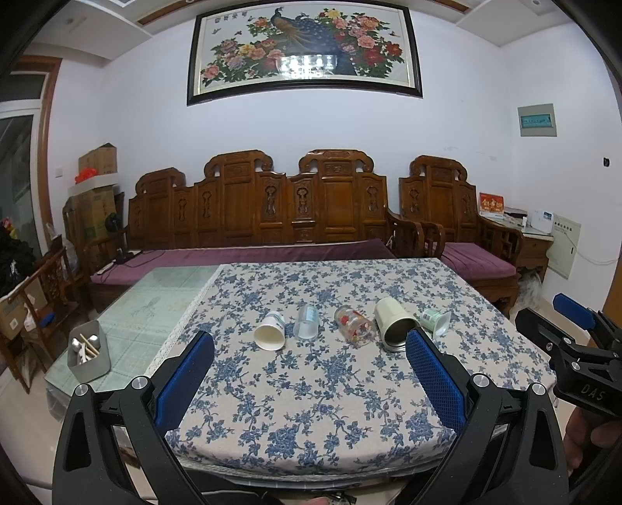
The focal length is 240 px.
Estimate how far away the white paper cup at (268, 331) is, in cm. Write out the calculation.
Actual span ≈ 6.7 cm
Endpoints: (254, 331), (284, 331)
Span in pixels = 284 − 254 = 30 px
Distance from the camera = focal length × actual span ÷ span in pixels = 240 × 6.7 ÷ 30 = 53.6 cm
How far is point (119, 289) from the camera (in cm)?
111.4
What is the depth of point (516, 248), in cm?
116.2
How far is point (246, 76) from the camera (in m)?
1.339
